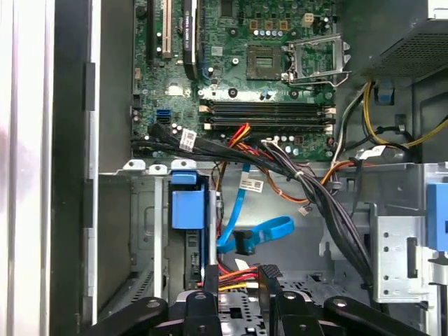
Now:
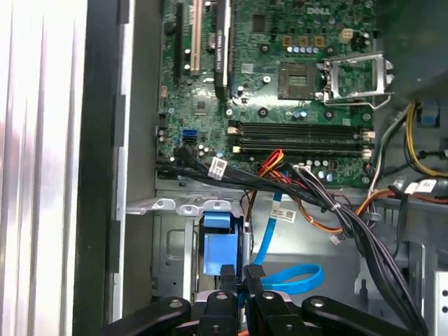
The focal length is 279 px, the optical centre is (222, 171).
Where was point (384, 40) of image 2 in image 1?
[343, 25]
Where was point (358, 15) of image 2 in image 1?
[319, 1]
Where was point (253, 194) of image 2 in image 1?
[223, 165]
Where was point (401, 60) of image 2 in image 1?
[357, 42]
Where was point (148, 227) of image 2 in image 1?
[125, 202]
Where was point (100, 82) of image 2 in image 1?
[70, 51]
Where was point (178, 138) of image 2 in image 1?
[153, 118]
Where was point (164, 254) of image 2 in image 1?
[142, 231]
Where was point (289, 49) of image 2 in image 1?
[255, 32]
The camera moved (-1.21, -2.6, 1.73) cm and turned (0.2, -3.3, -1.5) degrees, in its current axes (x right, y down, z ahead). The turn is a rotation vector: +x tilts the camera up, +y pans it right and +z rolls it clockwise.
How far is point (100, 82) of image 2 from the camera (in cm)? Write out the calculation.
In image 1: (70, 51)
Lens distortion: small
Corrected for the turn = (70, 51) rotated by (-0.2, 3.3, 1.5) degrees = (93, 52)
Disparity in y = 52 − 82 = -30 px
Pixels from centre = 52 − 171 = -119 px
Depth = (focal length × move down − pixels from centre × move ahead) ÷ disparity = (279 × (-2.6) − (-119) × 1.73) ÷ (-30) = (-725.4 − (-205.87)) ÷ (-30) = -519.53 ÷ (-30) = 17.3 cm
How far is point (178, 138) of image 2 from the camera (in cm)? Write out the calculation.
In image 1: (153, 118)
Lens distortion: small
Corrected for the turn = (153, 118) rotated by (-0.2, 3.3, 1.5) degrees = (171, 118)
Disparity in y = 118 − 138 = -20 px
Pixels from centre = 118 − 171 = -53 px
Depth = (focal length × move down − pixels from centre × move ahead) ÷ disparity = (279 × (-2.6) − (-53) × 1.73) ÷ (-20) = (-725.4 − (-91.69)) ÷ (-20) = -633.71 ÷ (-20) = 31.7 cm
